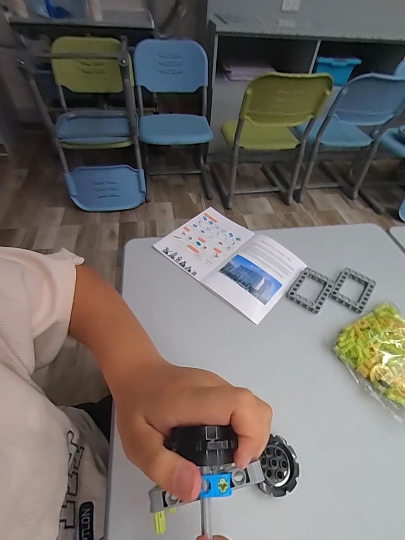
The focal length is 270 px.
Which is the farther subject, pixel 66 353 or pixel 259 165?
pixel 259 165

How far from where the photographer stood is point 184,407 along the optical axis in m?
0.161

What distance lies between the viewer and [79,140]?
1.260 meters

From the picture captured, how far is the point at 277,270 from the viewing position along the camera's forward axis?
426mm

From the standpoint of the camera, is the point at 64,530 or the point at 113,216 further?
the point at 113,216

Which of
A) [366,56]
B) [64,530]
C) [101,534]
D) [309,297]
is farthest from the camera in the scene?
[366,56]

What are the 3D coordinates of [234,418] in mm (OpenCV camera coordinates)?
(18, 84, 151)

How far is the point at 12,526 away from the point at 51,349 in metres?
0.153

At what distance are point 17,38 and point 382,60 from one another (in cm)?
182.3

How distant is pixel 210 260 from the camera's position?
442mm

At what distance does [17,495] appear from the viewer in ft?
0.636

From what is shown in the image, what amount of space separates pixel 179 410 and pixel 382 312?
34.0 centimetres

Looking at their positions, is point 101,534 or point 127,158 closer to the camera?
point 101,534

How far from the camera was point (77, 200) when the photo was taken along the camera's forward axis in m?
1.423

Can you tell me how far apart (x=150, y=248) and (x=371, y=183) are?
1.646m

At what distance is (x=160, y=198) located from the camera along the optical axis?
5.240 ft

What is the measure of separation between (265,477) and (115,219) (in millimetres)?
1295

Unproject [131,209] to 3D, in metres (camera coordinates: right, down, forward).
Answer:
(-0.385, -0.331, 1.450)

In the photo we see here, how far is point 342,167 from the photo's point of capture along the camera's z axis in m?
1.764

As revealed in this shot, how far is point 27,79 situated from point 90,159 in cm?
48.7

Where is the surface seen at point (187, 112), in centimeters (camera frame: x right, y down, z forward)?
(-9.1, -92.7, 157.2)

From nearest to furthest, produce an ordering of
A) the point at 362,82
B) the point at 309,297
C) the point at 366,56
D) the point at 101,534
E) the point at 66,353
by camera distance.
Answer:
the point at 101,534 → the point at 309,297 → the point at 66,353 → the point at 362,82 → the point at 366,56

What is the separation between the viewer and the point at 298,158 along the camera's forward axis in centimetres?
130.8
